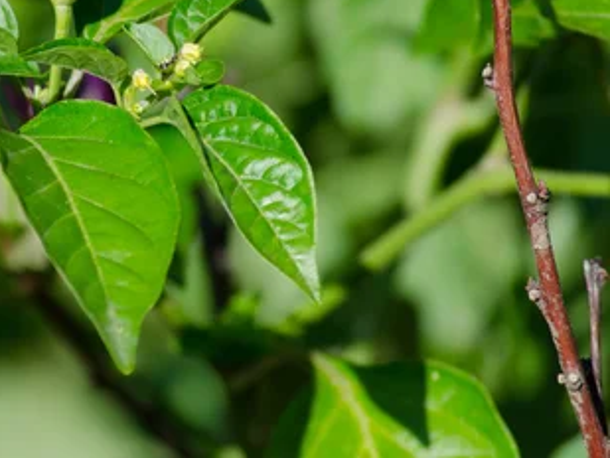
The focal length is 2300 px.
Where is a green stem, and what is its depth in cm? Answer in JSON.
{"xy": [60, 34], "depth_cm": 40.7}
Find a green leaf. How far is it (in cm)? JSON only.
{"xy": [97, 212], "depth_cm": 36.2}
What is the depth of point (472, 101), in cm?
53.3
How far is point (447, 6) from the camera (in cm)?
45.0
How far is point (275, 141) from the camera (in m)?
0.37
